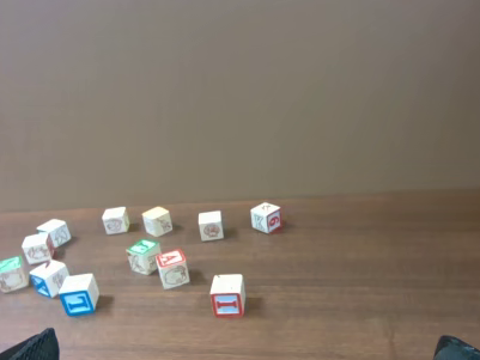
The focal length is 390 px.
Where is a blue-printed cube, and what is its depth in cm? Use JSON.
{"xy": [50, 273], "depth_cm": 43.9}
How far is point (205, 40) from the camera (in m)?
0.538
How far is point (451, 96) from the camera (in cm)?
53.6
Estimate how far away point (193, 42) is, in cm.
54.1
